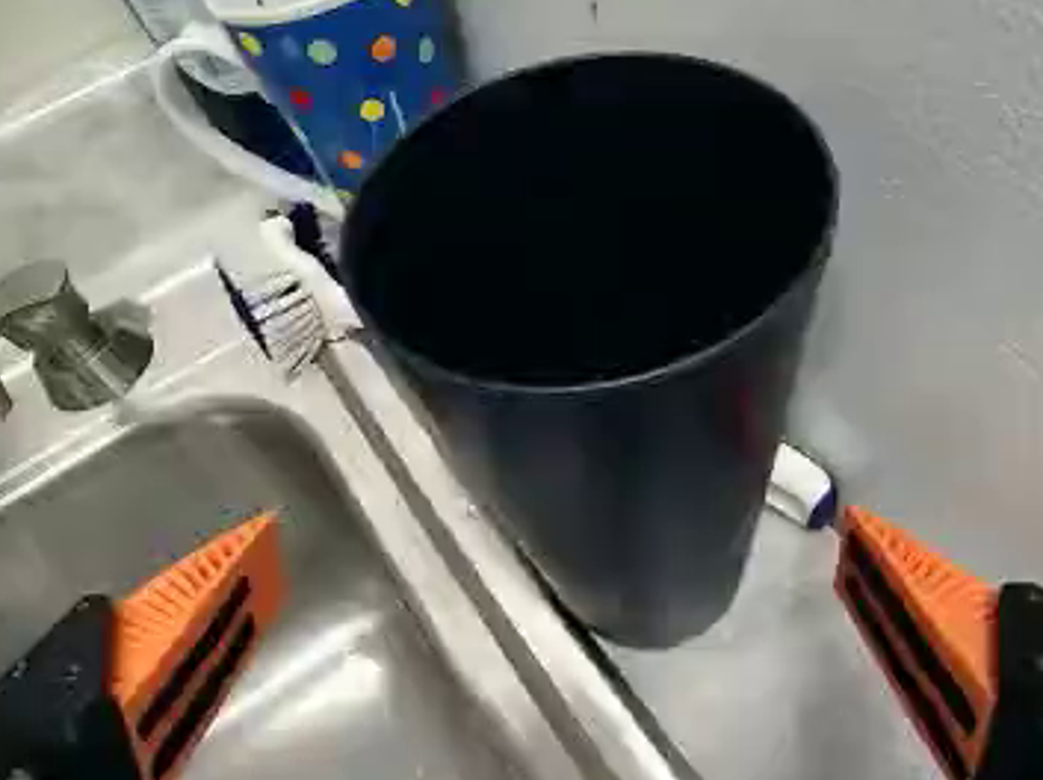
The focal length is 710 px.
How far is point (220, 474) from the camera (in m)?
0.363
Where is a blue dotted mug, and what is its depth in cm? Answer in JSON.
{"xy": [326, 7], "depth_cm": 24.7}
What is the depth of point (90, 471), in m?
0.339
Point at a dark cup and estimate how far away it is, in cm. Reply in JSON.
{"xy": [580, 258], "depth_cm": 18.3}
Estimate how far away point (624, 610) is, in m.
0.201
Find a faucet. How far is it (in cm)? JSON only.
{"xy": [90, 353], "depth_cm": 34.6}
